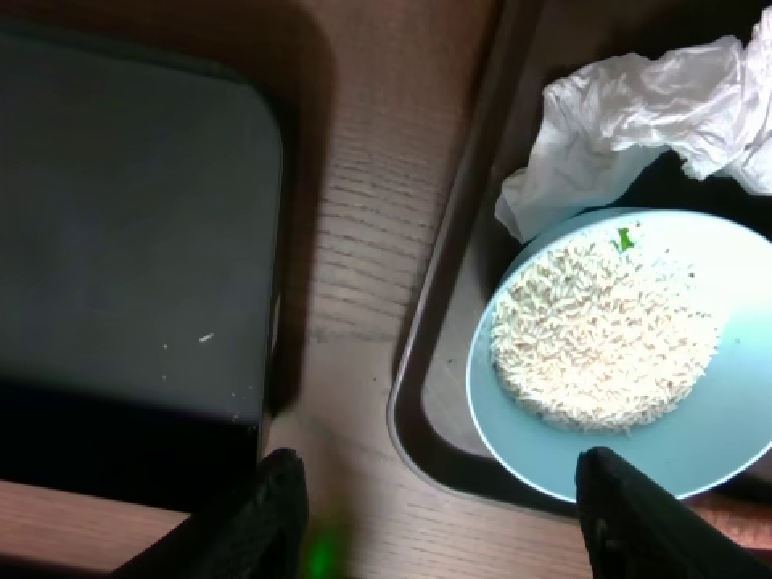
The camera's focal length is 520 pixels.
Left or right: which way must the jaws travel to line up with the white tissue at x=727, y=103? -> right
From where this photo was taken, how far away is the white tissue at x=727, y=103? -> about 6.0 inches
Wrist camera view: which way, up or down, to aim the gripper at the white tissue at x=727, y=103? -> up
